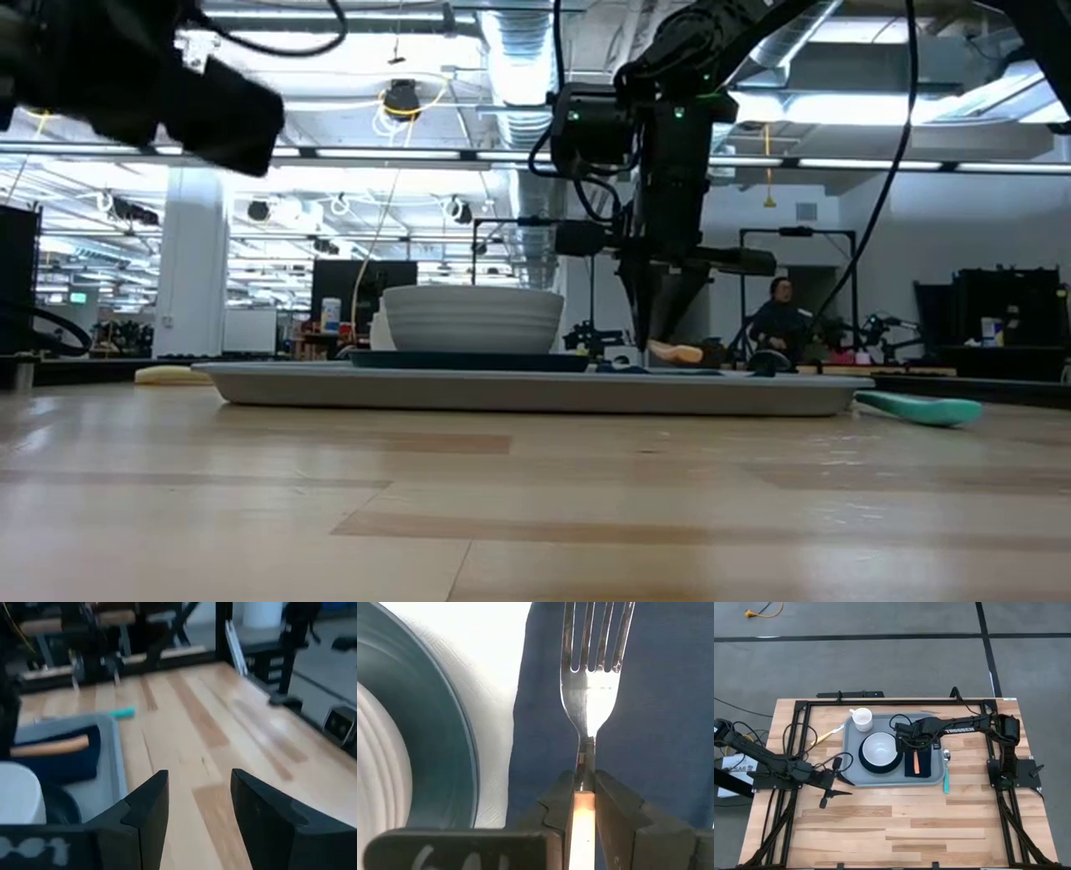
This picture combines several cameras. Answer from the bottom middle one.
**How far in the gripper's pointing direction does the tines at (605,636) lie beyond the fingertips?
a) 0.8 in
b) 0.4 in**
a

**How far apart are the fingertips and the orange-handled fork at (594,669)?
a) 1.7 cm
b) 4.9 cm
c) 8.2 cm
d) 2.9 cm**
b

